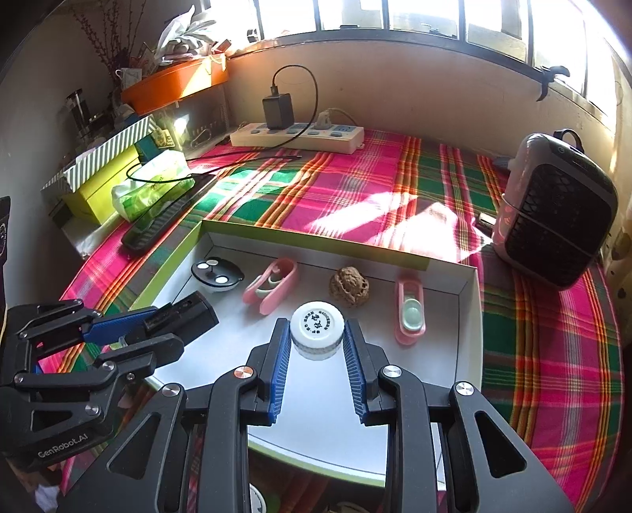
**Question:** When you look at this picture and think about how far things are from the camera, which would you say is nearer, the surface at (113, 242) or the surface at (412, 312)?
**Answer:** The surface at (412, 312)

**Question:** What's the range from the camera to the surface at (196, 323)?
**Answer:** 0.131 m

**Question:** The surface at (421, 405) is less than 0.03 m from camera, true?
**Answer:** No

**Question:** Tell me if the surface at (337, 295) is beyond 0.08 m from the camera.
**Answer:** Yes

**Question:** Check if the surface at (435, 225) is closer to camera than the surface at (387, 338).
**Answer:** No

